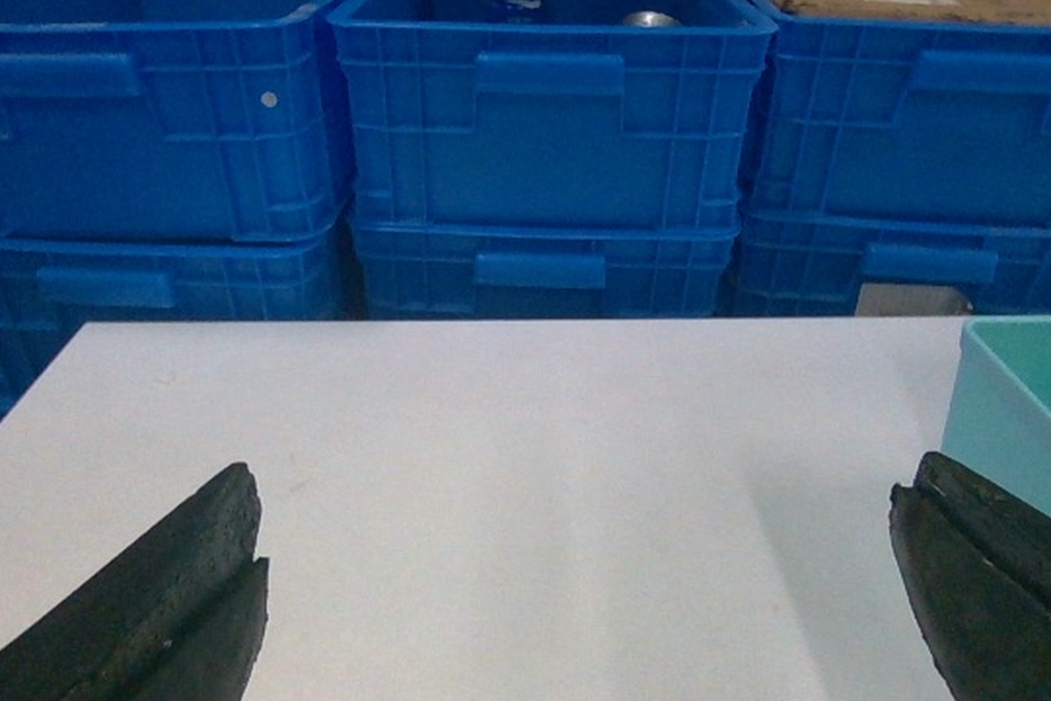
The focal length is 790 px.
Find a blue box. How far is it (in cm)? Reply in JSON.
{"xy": [892, 119], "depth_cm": 60.5}
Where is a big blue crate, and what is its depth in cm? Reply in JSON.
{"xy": [580, 119], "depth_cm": 57.5}
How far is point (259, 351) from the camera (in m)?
0.562
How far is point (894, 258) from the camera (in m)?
0.649
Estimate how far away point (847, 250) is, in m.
0.660
